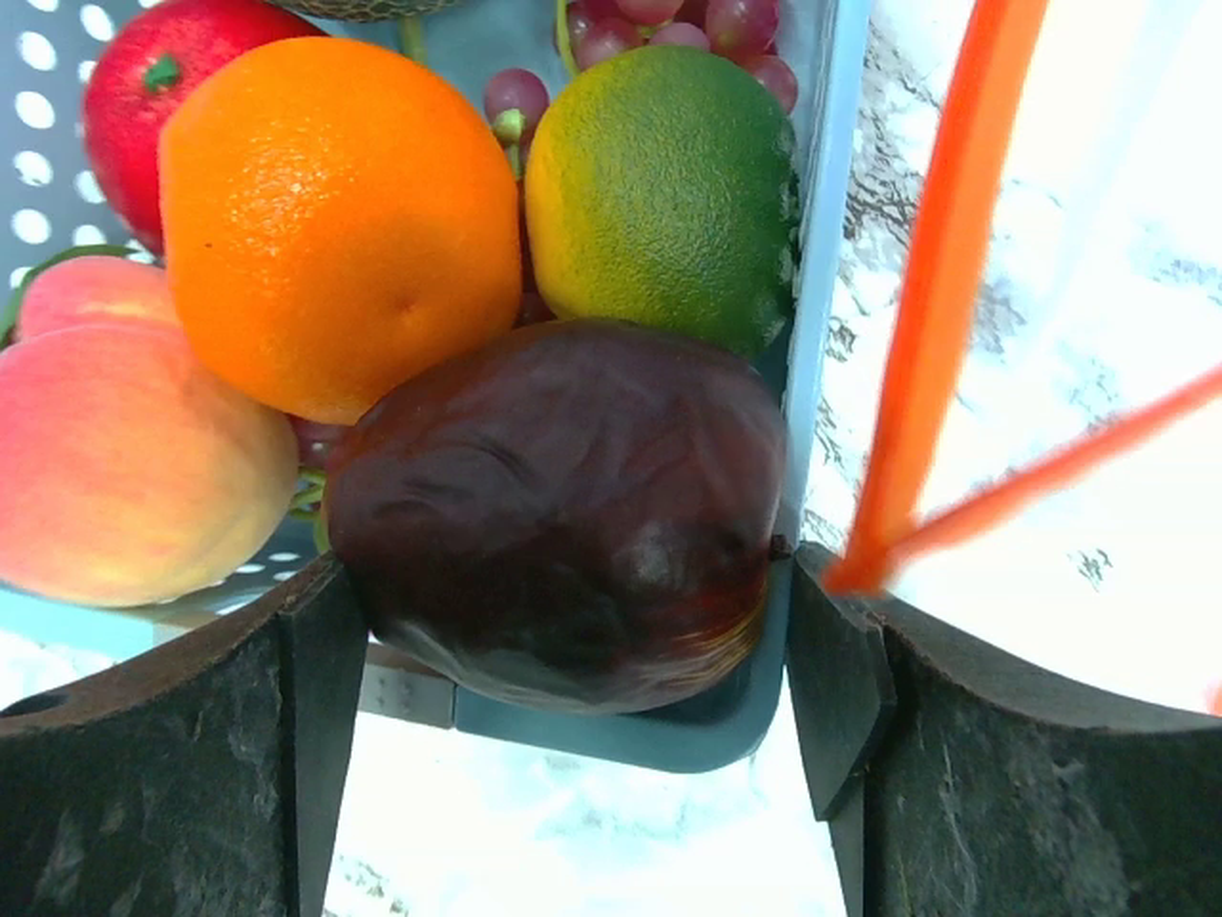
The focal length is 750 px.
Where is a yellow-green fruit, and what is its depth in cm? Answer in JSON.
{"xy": [659, 170], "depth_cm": 15.6}
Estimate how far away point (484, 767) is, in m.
0.268
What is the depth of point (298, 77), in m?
0.140
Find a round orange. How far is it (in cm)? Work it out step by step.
Location: (340, 191)
Edges: (178, 309), (487, 127)
Span in the image = sqrt((487 - 178)^2 + (309 - 127)^2) = 359 px
Real span: about 7.3 cm
Depth = focal length * real span / span in the image = 750 * 7.3 / 359 = 15.3 cm
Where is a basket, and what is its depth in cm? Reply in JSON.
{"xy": [478, 48], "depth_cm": 21.8}
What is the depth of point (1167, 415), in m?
0.255
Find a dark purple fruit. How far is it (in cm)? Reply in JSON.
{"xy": [554, 505], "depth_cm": 11.7}
